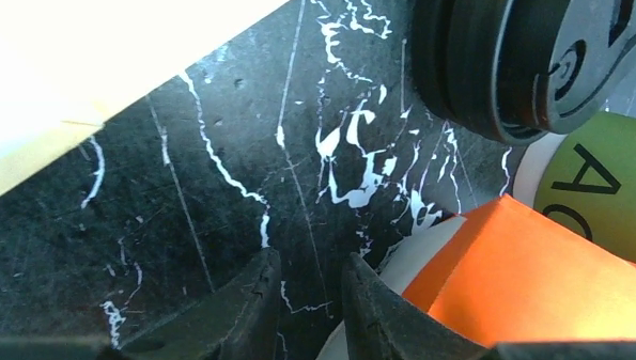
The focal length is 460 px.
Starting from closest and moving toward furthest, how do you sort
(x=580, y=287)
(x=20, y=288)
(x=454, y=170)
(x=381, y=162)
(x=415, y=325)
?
(x=415, y=325) → (x=20, y=288) → (x=580, y=287) → (x=381, y=162) → (x=454, y=170)

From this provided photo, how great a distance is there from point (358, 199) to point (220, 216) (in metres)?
0.06

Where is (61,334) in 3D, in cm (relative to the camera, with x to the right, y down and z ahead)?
(-6.6, 4.0, 11.6)

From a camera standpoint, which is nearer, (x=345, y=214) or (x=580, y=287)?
(x=580, y=287)

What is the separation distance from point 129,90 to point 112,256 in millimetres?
46

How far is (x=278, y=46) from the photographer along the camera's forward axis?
0.390ft

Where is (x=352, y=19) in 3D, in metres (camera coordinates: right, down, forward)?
(0.009, -0.044, 0.130)

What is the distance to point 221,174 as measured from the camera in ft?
0.41

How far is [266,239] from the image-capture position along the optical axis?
148 mm

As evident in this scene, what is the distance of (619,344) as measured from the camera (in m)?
0.03

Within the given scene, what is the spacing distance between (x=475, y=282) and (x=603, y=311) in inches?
1.35

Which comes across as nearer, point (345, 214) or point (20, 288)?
point (20, 288)

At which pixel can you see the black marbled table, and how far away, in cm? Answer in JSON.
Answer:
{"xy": [226, 143], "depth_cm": 12.2}

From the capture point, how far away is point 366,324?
3.38 inches

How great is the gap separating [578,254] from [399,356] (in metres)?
0.09

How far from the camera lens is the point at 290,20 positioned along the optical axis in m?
0.12

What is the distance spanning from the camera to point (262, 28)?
0.11m

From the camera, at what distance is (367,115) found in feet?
0.50

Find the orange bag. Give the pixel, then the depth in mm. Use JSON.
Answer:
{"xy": [534, 297], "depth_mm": 129}

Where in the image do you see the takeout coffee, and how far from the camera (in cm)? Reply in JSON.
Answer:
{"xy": [556, 29], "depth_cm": 12.2}
